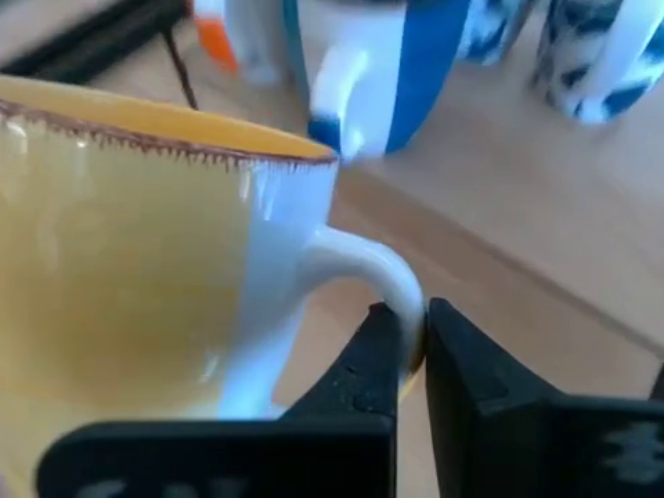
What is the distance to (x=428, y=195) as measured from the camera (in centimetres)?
24.3

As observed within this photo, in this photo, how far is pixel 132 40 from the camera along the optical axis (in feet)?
1.757

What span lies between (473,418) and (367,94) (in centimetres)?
16.4

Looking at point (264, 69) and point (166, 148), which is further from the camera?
point (264, 69)

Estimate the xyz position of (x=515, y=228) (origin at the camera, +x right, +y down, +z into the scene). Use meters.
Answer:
(0.096, -0.011, 0.229)

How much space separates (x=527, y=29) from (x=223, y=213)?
12.09 inches

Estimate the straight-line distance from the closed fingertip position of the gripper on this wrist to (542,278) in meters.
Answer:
0.140

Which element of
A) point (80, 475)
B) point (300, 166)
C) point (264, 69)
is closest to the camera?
point (80, 475)

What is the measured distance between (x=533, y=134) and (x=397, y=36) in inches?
5.10

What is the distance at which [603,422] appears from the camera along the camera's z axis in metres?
0.034

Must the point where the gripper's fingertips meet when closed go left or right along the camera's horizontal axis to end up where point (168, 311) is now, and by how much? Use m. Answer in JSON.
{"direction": "left", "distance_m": 0.049}

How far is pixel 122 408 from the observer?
0.098 m

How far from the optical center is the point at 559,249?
222 mm

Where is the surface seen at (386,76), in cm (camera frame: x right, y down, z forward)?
(2.4, -7.3, 18.9)

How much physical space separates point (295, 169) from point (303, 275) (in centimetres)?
2.4

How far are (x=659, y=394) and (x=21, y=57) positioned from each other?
705 mm

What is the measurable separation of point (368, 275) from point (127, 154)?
5.3 cm

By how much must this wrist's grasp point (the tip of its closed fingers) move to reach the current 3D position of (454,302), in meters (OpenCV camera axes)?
(0.085, 0.026, 0.258)

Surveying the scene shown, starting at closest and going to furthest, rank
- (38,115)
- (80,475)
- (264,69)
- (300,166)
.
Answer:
(80,475) < (38,115) < (300,166) < (264,69)

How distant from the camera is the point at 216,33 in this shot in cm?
21.1

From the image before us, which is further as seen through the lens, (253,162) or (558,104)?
(558,104)

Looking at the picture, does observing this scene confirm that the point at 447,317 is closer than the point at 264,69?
Yes

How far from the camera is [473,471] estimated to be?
0.198 ft

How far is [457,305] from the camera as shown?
36.5 centimetres

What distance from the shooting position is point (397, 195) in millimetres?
246

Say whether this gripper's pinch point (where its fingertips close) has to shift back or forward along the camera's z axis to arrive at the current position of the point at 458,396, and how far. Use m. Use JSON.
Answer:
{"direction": "back", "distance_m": 0.043}

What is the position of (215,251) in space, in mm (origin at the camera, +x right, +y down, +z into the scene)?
(-22, 0, 88)
